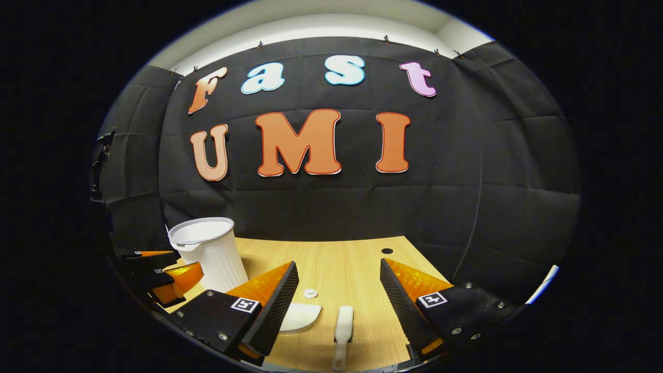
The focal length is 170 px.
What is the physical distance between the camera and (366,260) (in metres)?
0.576

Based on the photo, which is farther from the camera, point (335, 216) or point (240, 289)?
point (335, 216)

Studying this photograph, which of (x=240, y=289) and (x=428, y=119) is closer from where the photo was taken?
(x=240, y=289)

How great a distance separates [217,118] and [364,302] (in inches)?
35.84

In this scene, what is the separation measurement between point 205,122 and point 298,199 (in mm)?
576

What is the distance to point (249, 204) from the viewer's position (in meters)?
0.646

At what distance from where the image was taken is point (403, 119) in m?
0.601

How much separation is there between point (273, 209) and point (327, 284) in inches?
15.73

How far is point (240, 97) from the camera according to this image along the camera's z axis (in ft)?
1.641

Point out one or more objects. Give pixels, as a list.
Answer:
- broom [343, 327]

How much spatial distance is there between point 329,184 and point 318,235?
267mm

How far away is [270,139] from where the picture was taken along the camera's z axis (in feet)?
1.850

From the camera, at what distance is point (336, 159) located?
621 mm

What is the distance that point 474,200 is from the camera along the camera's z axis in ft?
2.135

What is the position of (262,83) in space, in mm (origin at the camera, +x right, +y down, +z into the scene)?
(-289, -502, 503)

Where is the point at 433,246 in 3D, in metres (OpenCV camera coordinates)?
(0.549, 0.341, 0.730)

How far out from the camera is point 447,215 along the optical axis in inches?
26.77

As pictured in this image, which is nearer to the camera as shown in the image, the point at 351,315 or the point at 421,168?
the point at 351,315
